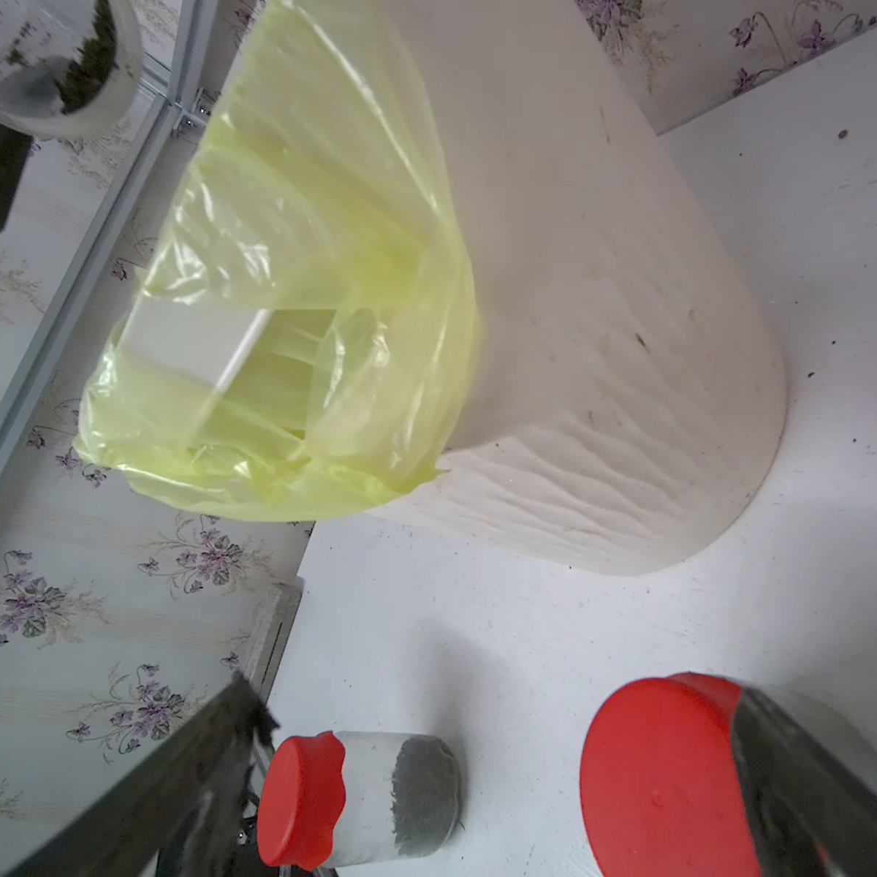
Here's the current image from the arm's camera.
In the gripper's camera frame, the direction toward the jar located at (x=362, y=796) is down.
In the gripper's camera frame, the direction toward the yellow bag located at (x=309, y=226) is up.
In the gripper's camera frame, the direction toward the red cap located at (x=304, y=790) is down.
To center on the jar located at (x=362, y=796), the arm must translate left.
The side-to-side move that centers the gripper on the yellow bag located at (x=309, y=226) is 4.2 centimeters to the left.
